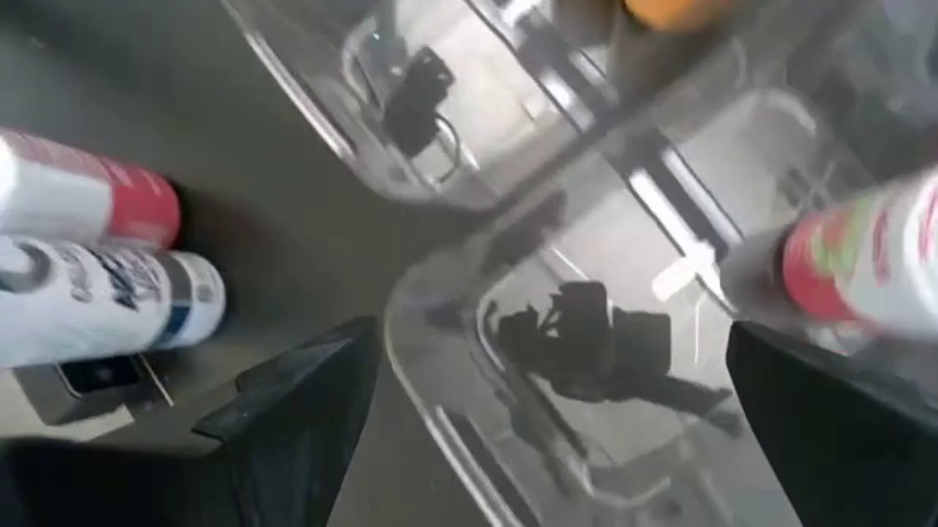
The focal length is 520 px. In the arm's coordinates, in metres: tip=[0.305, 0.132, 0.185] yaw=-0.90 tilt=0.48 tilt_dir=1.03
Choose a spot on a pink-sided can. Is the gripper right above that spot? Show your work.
Pink-sided can: at (82, 198)
Where the gripper would land: (585, 307)
Offset right in the picture ≈ -0.248 m
Offset up in the picture ≈ 0.056 m
Picture right, in the arm's axes = (cos(yaw), sin(yaw)) = (cos(-0.90), sin(-0.90)) = (0.622, -0.783)
Picture up, in the arm's axes = (-sin(yaw), cos(yaw)) = (0.783, 0.622)
Move = offset right × picture right + offset up × picture up = -0.248 × (0.622, -0.783) + 0.056 × (0.783, 0.622) = (-0.110, 0.229) m
New position = tip + move = (0.305, 0.132) + (-0.110, 0.229) = (0.195, 0.361) m
Distance to move = √((-0.110)² + 0.229²) = 0.254 m
Lined up (within 0.02 m)? 0.254 ≥ 0.02, so no
